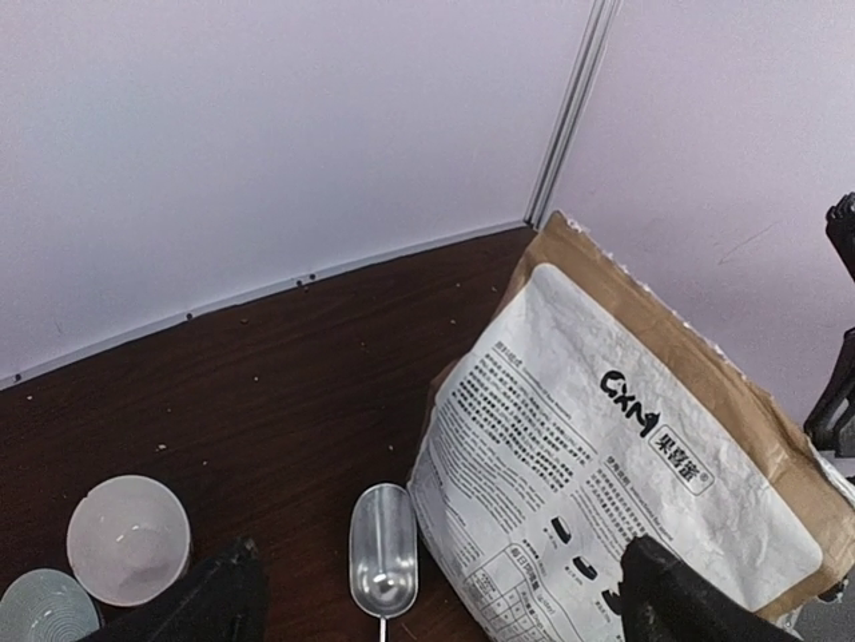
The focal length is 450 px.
Question: Does the bag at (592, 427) lie on the left-hand or right-hand side of the gripper? Return JSON.
Answer: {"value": "right"}

Question: How much does the wrist need to advance for the fingertips to be even with the bag? (Unit: cm) Return JSON.
Answer: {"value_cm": 12.9}

Question: Give me the side offset to the metal scoop, measured from the fingertips. (Unit: cm) Return JSON. Use signs: + is right.
Answer: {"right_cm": -4.9}

Question: The white bowl at (128, 528), left of the hand or right of it? Return JSON.
Answer: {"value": "left"}

